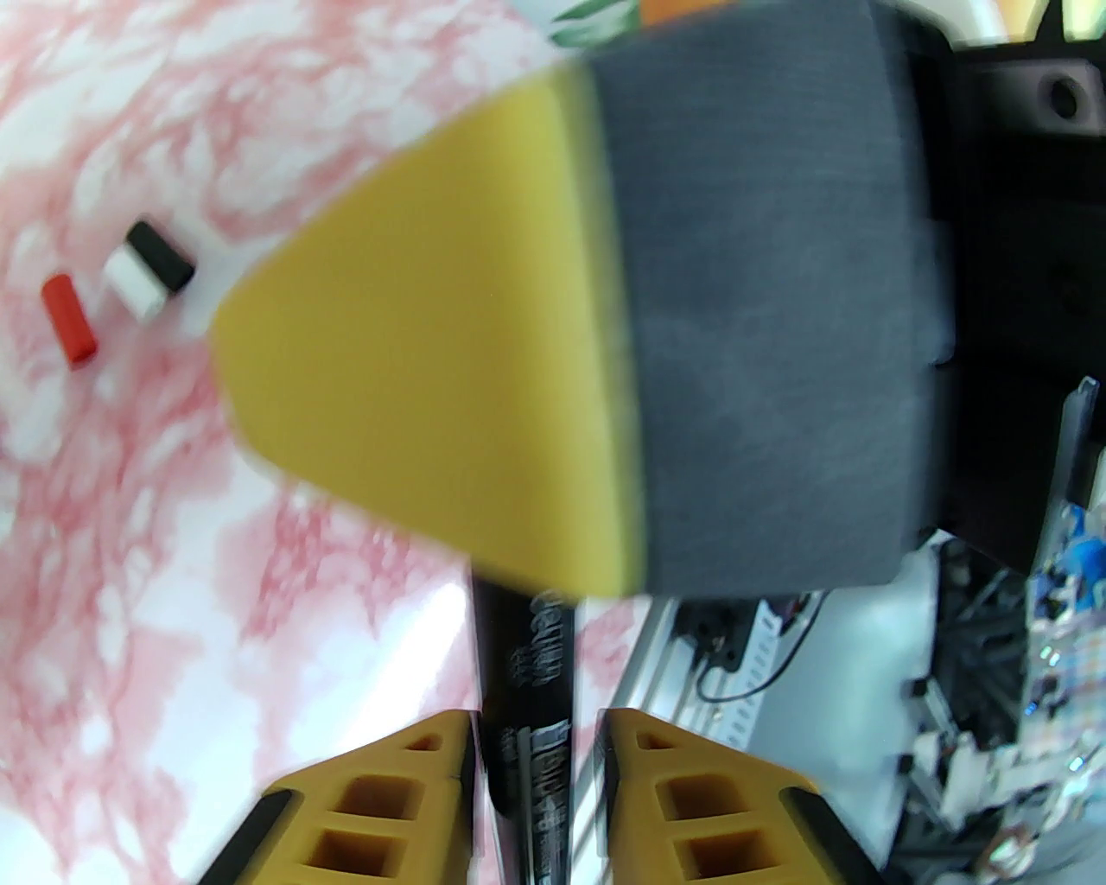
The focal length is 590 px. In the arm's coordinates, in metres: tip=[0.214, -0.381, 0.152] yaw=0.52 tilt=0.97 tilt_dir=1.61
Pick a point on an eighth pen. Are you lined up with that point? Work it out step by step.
Eighth pen: pixel (540, 656)
Spot straight below the gripper: (506, 714)
Error right in the image ≈ -0.010 m, ignoring height (the point only appears right of the landing spot because of the viewpoint)
Error up in the image ≈ 0.010 m
Image right, in the arm's axes = (cos(yaw), sin(yaw)) = (cos(0.52), sin(0.52)) = (0.868, 0.497)
Image up, in the arm's axes = (-sin(yaw), cos(yaw)) = (-0.497, 0.868)
Move = error right × image right + error up × image up = -0.010 × (0.868, 0.497) + 0.010 × (-0.497, 0.868) = (-0.014, 0.004) m
New position = tip + move = (0.214, -0.381) + (-0.014, 0.004) = (0.200, -0.377) m
Distance to move = √((-0.014)² + 0.004²) = 0.015 m
Lined up (within 0.02 m)? 0.015 < 0.02, so yes
